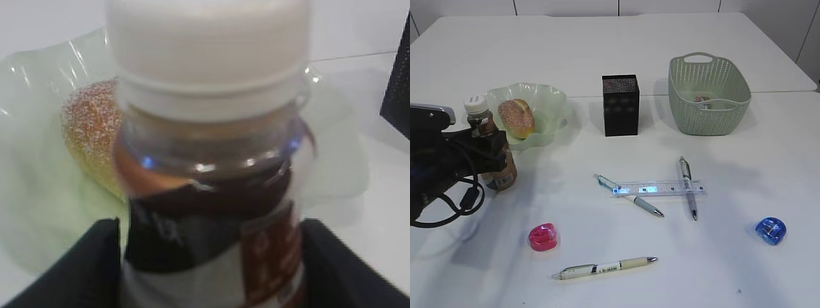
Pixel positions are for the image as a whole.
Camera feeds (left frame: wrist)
How far from the camera would you say the spot at x=52, y=126 is? (Unit: inches)
12 inches

The spot at x=119, y=250: less than 7 inches from camera? Reply YES or NO.
YES

Is the bread located at x=89, y=121 at a shallower depth than the spot at x=76, y=307? Reply YES or NO.
NO

distance from camera to the spot at x=88, y=11? (Unit: inches)
20 inches

For this image, determine the depth of the spot at x=108, y=199. (Unit: inches)
10 inches

Tell me how far into the scene the spot at x=381, y=36 sits, measured from the camera. (Unit: inches)
18 inches

How far are the bread located at x=89, y=121 and the spot at x=119, y=250 from each other? (Unit: inches)
5 inches

how far away is the spot at x=336, y=167 from the camera in this shot
(Unit: inches)
9 inches

